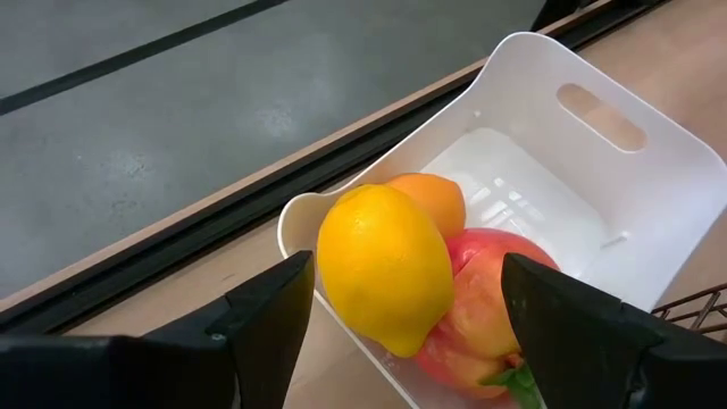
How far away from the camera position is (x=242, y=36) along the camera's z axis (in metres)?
1.413

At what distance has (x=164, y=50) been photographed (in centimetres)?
136.9

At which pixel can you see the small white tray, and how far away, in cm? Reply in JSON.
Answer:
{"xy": [591, 216], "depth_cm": 25.8}

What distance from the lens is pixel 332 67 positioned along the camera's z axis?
1368mm

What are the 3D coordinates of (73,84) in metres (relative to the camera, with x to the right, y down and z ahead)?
(-1.033, -0.437, 1.280)

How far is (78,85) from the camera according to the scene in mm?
1278

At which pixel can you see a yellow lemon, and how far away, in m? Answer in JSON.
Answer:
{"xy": [385, 267], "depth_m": 0.130}

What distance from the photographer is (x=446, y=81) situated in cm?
30.7

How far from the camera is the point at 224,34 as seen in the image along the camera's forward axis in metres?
1.411

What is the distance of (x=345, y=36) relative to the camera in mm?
1440

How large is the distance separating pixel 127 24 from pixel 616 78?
1.688 m

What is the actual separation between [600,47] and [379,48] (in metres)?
1.189

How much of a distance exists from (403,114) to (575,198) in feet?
0.464

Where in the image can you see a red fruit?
[494, 307]

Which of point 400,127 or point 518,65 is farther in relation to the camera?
point 400,127

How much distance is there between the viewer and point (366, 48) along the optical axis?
1.420 meters

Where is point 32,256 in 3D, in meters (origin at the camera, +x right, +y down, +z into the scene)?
(-0.954, 0.135, 1.037)

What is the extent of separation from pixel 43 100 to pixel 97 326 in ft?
4.841

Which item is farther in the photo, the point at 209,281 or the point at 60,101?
the point at 60,101

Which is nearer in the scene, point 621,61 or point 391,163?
point 391,163
